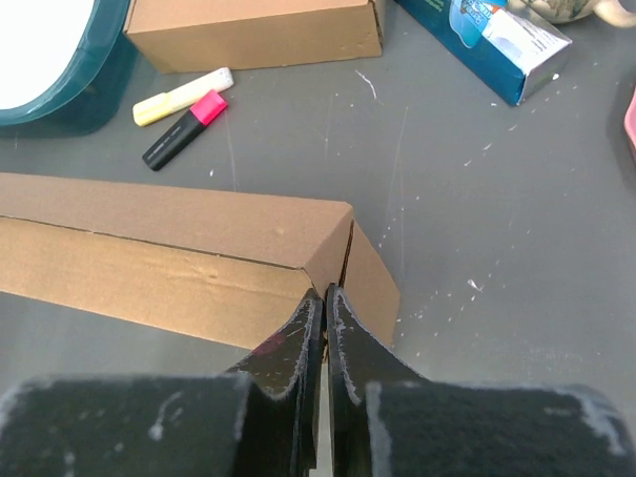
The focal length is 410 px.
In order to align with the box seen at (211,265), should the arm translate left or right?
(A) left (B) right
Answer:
A
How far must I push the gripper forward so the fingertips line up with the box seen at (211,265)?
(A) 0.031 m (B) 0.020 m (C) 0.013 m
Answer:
A
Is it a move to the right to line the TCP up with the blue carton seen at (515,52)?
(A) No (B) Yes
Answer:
B
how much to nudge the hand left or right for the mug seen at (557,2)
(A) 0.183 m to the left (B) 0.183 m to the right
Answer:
B
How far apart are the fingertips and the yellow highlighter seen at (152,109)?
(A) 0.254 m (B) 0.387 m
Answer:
B
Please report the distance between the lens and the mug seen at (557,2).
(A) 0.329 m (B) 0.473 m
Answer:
A
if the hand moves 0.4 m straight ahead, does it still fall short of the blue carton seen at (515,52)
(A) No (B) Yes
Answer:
A
